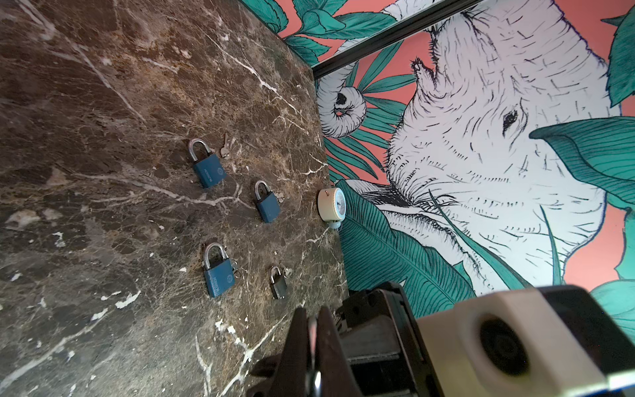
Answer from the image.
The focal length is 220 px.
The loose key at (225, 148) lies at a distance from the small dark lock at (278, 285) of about 23.9cm.
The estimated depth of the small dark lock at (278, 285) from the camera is 40.2cm.
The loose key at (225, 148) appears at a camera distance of 35.5cm.
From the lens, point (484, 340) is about 9.3cm away.
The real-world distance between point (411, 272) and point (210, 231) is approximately 60.2cm.
